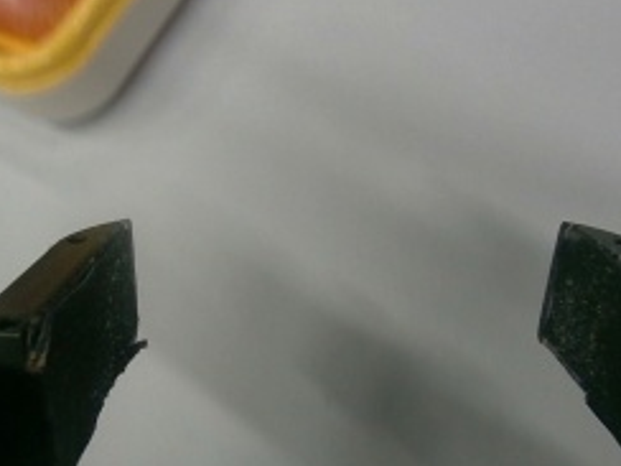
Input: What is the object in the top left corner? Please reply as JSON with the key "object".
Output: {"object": "a blurry, rounded-corner item with a yellow rim, a reddish-orange middle and a pale side, only partly in view"}
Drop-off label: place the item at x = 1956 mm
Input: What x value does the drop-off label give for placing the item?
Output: 1956 mm
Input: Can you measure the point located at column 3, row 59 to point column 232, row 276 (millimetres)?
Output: 87 millimeters
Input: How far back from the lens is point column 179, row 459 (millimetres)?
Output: 146 millimeters
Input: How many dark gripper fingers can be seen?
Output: Two gripper fingers
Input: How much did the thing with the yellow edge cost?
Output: I can't tell its price from a photo.
